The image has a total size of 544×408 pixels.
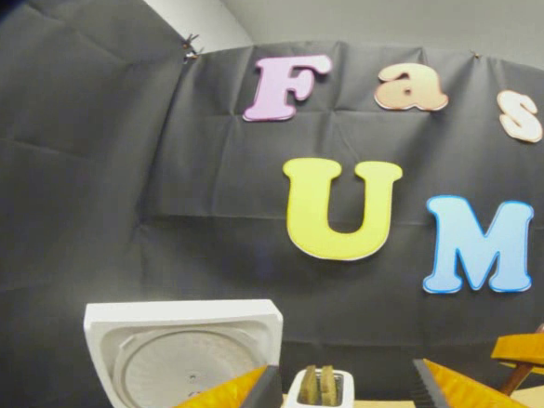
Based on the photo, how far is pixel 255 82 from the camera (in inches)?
41.66

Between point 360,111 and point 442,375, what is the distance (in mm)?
969

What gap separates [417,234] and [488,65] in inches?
33.77

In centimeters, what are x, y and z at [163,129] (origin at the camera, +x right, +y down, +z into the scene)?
(-43.2, -33.0, 107.1)

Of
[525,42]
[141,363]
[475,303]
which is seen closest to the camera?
[141,363]

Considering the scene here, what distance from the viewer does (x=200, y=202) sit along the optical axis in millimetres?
953

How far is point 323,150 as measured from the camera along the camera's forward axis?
0.923 metres

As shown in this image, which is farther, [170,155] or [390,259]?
[170,155]

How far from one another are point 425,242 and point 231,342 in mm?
653

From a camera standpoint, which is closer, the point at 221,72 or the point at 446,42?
the point at 221,72

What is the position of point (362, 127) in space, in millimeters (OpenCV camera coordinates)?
(283, -291, 913)

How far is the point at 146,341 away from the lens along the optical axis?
0.916ft

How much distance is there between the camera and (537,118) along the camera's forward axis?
28.15 inches

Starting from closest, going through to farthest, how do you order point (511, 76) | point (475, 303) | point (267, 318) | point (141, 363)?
1. point (141, 363)
2. point (267, 318)
3. point (475, 303)
4. point (511, 76)

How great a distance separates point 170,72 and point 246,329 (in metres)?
1.176

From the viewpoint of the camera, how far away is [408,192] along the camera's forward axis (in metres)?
0.810

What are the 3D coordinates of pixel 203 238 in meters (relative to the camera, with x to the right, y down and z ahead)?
(-0.221, 0.117, 0.918)

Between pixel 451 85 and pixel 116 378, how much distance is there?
1.243 metres

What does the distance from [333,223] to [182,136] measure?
656 mm

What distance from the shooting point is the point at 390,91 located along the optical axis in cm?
92.0

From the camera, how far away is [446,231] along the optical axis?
74.0cm

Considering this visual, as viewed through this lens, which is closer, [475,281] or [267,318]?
[267,318]

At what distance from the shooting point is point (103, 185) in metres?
0.821
